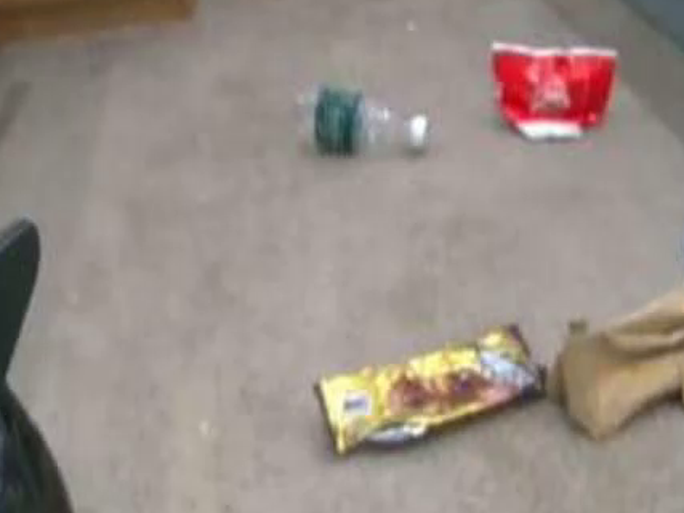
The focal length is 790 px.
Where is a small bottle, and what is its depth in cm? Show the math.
Pixel: (338, 121)
Opposite edges: (301, 121), (428, 121)
Apparent size = 428 − 301 = 127 px
Actual size ≈ 17.0 cm
Depth = focal length × actual size ÷ apparent size = 790 × 17.0 ÷ 127 = 105.7 cm
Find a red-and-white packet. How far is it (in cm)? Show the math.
Pixel: (553, 88)
Opposite edges: (496, 90), (609, 95)
Apparent size = √((609 − 496)² + (95 − 90)²) = 113 px
Actual size ≈ 14.6 cm
Depth = focal length × actual size ÷ apparent size = 790 × 14.6 ÷ 113 = 102.1 cm
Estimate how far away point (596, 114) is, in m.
1.05
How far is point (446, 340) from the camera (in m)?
0.76
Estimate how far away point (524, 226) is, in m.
0.90
